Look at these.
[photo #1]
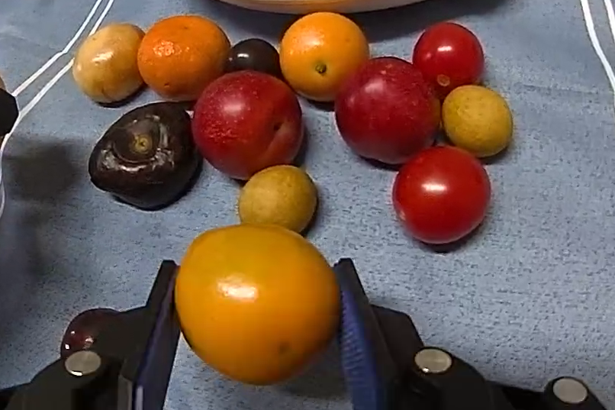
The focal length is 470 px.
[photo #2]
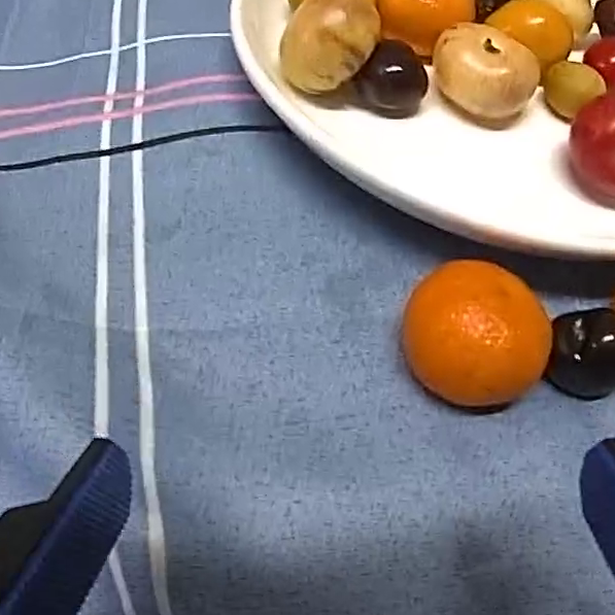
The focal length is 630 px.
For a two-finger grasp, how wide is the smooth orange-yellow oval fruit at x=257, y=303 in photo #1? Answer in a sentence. The real width of the smooth orange-yellow oval fruit at x=257, y=303 in photo #1 is roughly 3.7 centimeters.
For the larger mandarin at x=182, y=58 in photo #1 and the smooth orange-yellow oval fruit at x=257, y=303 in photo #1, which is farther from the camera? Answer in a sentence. When the larger mandarin at x=182, y=58 in photo #1 and the smooth orange-yellow oval fruit at x=257, y=303 in photo #1 are compared by camera distance, the farther is the larger mandarin.
